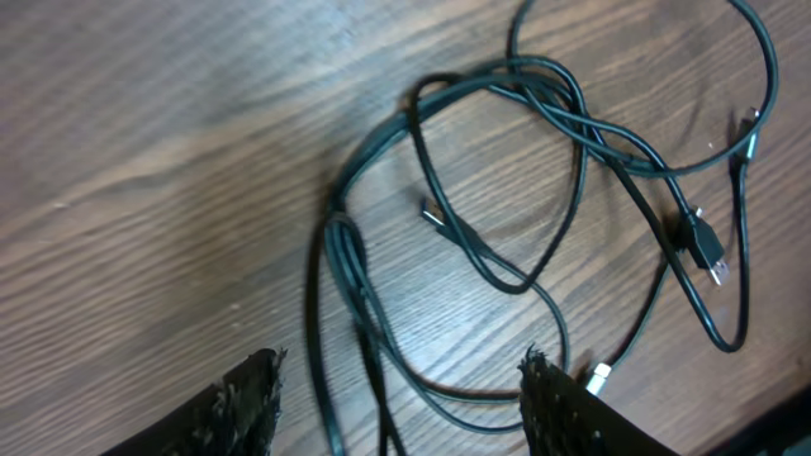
State the lateral offset of the plug seen at x=700, y=241 with respect to the gripper tips. I need it in centimeters.

Something like 16.9 cm right.

What's the depth of the plug seen at x=700, y=241 in this frame, in centimeters?

Its depth is about 23.5 cm.

